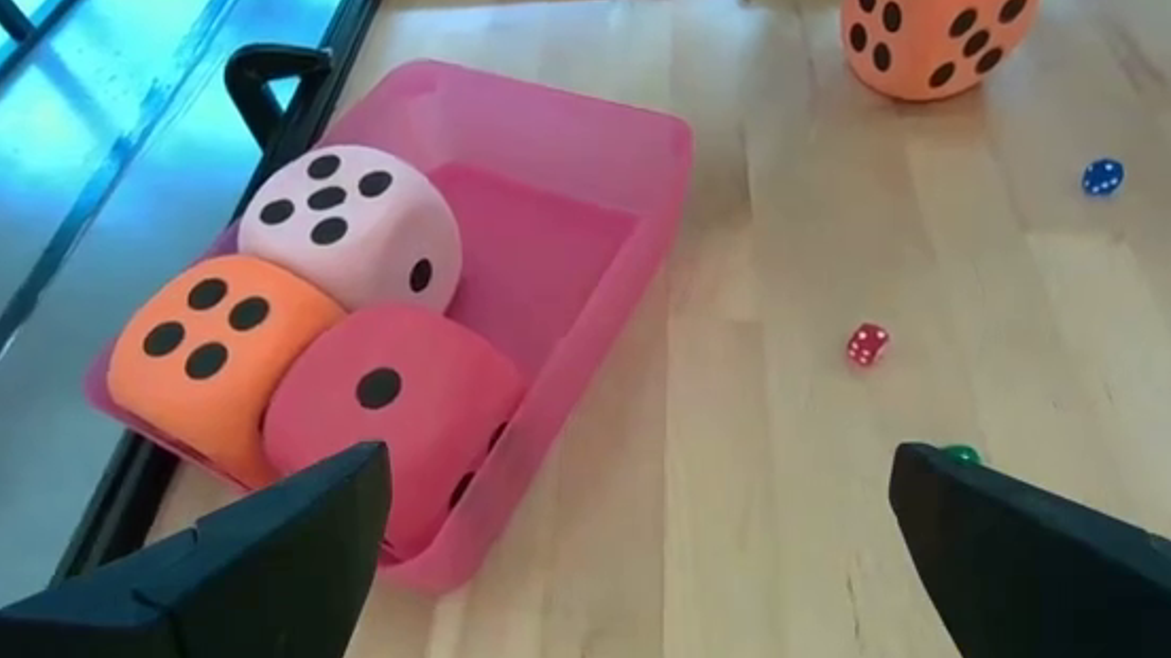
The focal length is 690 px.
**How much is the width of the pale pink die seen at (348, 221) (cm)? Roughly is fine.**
I'd estimate 10 cm.

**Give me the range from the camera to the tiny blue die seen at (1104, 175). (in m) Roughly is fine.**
Around 0.37 m.

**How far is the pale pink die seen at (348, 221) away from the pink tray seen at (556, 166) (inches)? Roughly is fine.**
About 6 in.

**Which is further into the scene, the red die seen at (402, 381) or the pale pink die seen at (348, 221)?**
The pale pink die lies farther out.

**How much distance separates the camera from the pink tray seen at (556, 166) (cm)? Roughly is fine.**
Depth: 39 cm.

